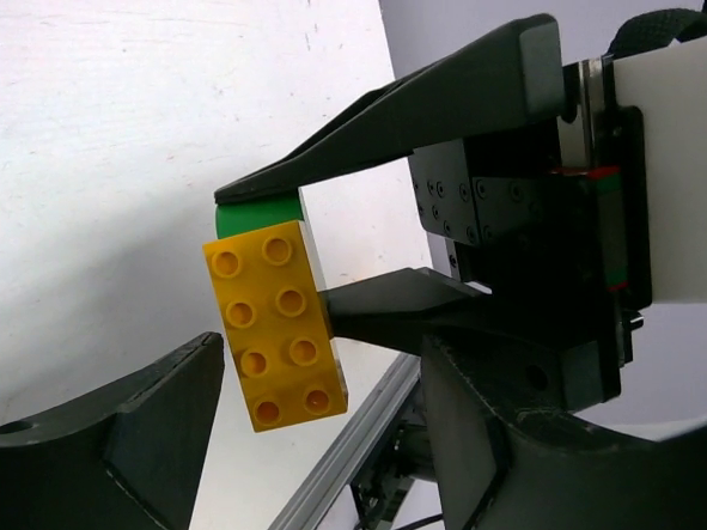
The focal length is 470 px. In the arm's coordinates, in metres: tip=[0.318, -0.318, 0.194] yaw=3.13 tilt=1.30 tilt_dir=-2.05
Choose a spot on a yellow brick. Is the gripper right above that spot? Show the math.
Yellow brick: at (269, 304)
Going straight down, the gripper lands at: (37, 348)
Gap right in the picture ≈ -0.011 m, after correcting for the viewing angle (in raw pixels, the point is right of the landing spot)
Gap up in the picture ≈ 0.013 m
Picture right, in the arm's axes = (cos(yaw), sin(yaw)) = (cos(3.13), sin(3.13)) = (-1.000, 0.012)
Picture up, in the arm's axes = (-sin(yaw), cos(yaw)) = (-0.012, -1.000)
Move = gap right × picture right + gap up × picture up = -0.011 × (-1.000, 0.012) + 0.013 × (-0.012, -1.000) = (0.011, -0.013) m
Goal = tip + move = (0.318, -0.318) + (0.011, -0.013) = (0.329, -0.331) m
Length of the move = √(0.011² + (-0.013)²) = 0.017 m
Lined up (within 0.02 m)? 0.017 < 0.02, so yes
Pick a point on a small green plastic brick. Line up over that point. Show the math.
Small green plastic brick: at (248, 215)
Going straight down, the gripper lands at: (37, 348)
Gap right in the picture ≈ -0.005 m, after correcting for the viewing angle (in raw pixels, the point is right of the landing spot)
Gap up in the picture ≈ 0.046 m
Picture right, in the arm's axes = (cos(yaw), sin(yaw)) = (cos(3.13), sin(3.13)) = (-1.000, 0.012)
Picture up, in the arm's axes = (-sin(yaw), cos(yaw)) = (-0.012, -1.000)
Move = gap right × picture right + gap up × picture up = -0.005 × (-1.000, 0.012) + 0.046 × (-0.012, -1.000) = (0.004, -0.046) m
Goal = tip + move = (0.318, -0.318) + (0.004, -0.046) = (0.322, -0.364) m
Length of the move = √(0.004² + (-0.046)²) = 0.046 m
Lined up already (within 0.02 m)? 0.046 ≥ 0.02, so no
